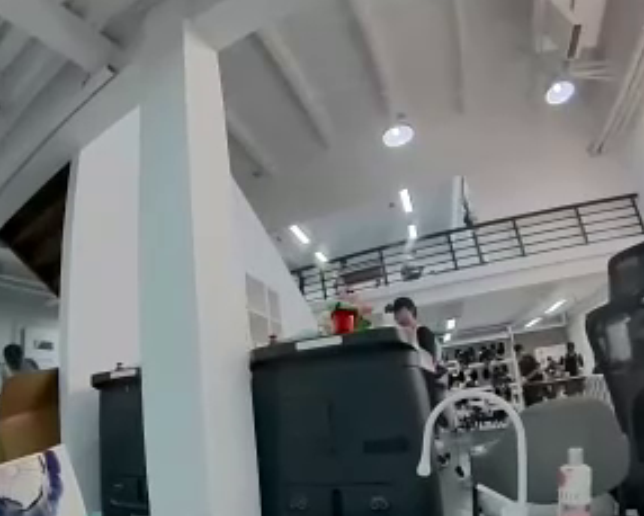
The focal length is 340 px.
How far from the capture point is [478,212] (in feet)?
20.944

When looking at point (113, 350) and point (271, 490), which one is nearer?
point (271, 490)

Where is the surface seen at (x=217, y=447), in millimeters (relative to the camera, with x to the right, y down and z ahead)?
(-234, 444, 689)

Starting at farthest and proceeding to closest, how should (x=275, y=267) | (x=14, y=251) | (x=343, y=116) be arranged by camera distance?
(x=343, y=116), (x=275, y=267), (x=14, y=251)

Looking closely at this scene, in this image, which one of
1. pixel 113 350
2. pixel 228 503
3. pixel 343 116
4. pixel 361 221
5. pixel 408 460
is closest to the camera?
pixel 228 503

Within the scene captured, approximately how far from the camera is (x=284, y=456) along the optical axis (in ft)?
2.893

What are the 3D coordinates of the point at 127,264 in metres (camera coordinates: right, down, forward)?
(-1.121, -0.004, 1.786)

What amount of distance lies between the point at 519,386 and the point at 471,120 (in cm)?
459.9

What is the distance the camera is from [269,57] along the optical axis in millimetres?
4863

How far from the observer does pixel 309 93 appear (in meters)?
5.523

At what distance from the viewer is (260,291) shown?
2.862 m

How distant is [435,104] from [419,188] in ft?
4.982

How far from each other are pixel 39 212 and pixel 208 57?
1.916m

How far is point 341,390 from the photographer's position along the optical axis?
92.4 centimetres

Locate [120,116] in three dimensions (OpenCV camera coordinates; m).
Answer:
(-1.024, -0.829, 1.638)

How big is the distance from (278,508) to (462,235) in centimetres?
651.3

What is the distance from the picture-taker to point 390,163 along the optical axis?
6.530 meters

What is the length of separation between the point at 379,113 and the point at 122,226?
17.220 feet

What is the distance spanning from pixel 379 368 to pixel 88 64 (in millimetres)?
1808

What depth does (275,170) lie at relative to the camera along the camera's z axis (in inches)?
267.22

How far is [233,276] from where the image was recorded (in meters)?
1.009

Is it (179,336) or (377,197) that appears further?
(377,197)

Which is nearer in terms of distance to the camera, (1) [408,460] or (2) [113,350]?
(1) [408,460]
